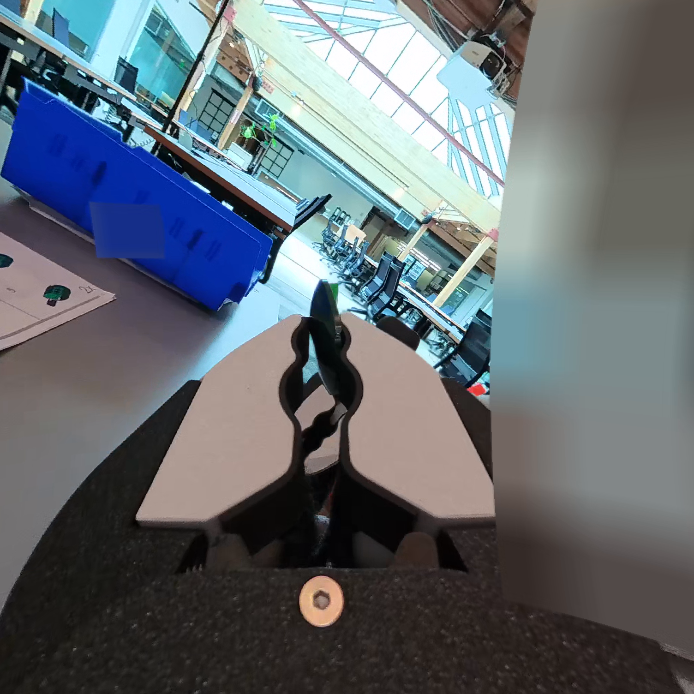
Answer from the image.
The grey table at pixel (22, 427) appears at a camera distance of 18 centimeters.
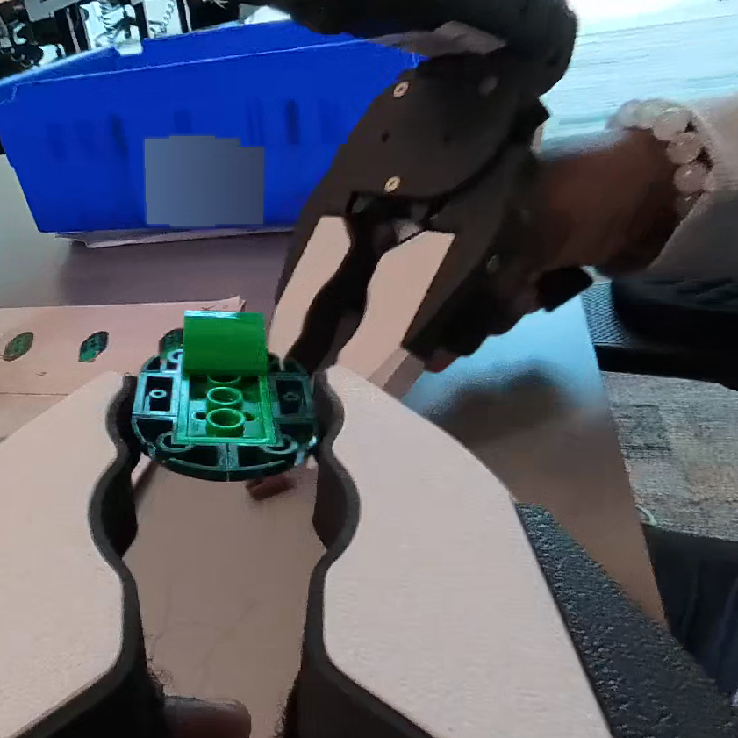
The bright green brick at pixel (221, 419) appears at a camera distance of 12 centimeters.
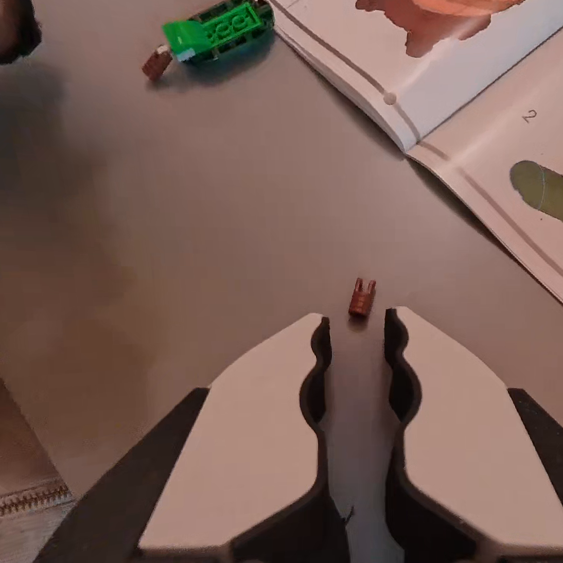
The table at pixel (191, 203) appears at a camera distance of 19 centimeters.
